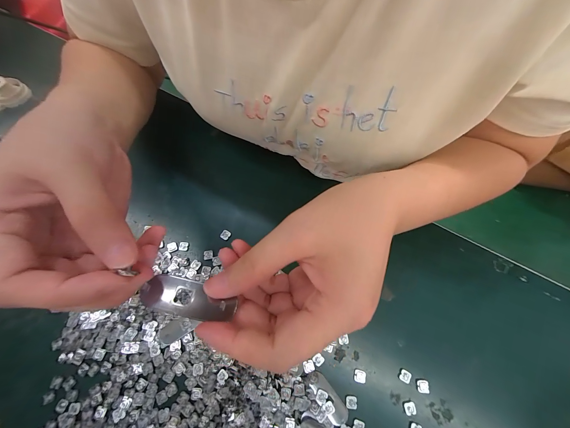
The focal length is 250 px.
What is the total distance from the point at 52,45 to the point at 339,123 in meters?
1.012

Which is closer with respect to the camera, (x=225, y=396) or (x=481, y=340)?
(x=225, y=396)

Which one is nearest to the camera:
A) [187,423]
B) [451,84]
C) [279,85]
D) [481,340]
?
[451,84]

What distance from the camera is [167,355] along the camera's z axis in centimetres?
24.8

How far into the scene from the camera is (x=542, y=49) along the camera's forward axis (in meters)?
0.138

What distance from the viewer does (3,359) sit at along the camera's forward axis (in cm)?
24.6

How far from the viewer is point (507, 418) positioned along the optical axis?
235 millimetres

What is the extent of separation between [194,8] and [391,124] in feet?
0.542

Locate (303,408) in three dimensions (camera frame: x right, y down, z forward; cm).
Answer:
(1.8, 18.3, 23.3)

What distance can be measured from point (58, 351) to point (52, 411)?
1.99 inches

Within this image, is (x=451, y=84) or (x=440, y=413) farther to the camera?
(x=440, y=413)

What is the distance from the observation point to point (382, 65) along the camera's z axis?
0.541 feet

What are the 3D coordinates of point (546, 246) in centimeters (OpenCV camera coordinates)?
(116.2, 14.6, 110.2)

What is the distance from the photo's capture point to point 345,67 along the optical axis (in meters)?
0.173

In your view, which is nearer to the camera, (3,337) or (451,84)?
(451,84)

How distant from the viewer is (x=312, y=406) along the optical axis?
23.4cm

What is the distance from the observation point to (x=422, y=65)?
0.158m

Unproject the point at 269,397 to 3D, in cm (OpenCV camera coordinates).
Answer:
(-1.5, 17.3, 23.4)

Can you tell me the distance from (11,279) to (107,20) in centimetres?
25.0

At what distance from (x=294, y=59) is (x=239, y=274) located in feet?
0.511

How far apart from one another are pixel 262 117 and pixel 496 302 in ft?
1.042

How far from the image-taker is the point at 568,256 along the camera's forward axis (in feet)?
3.457

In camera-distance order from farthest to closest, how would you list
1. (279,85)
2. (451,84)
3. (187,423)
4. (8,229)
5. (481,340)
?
(481,340) > (187,423) > (279,85) > (451,84) > (8,229)
